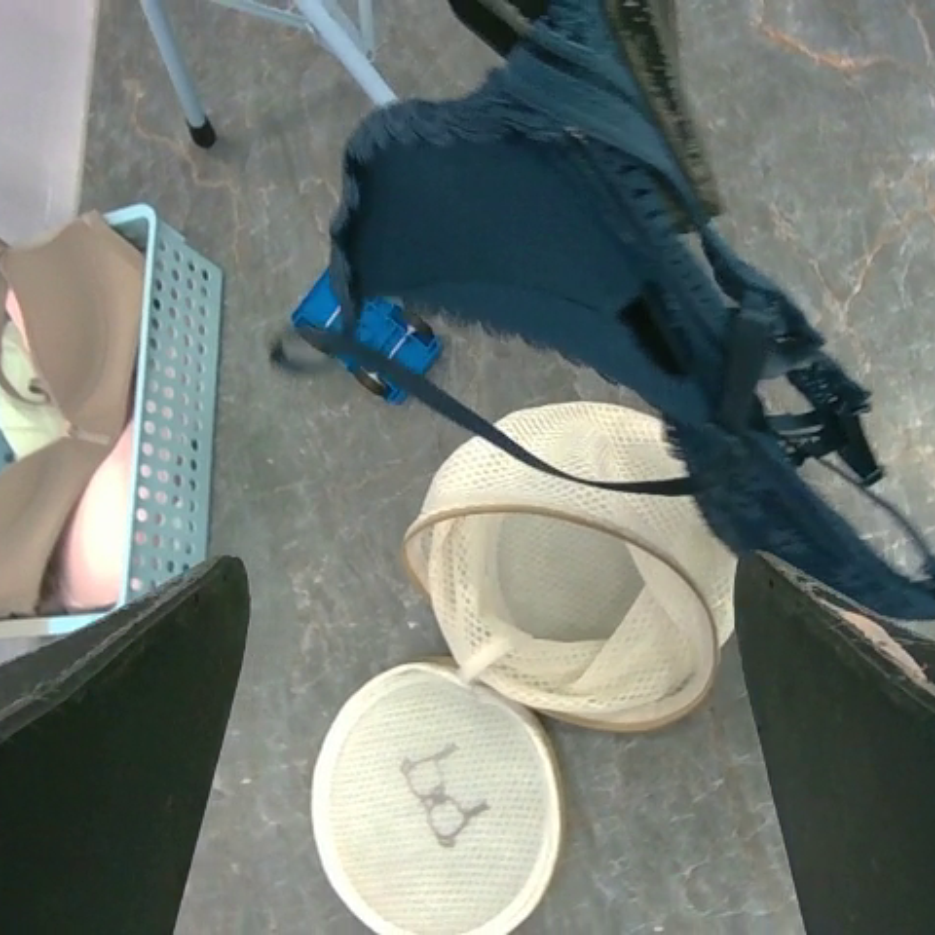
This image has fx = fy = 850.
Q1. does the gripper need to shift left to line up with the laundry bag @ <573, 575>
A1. Nope

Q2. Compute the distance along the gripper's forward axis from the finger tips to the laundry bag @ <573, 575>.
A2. About 0.186 m

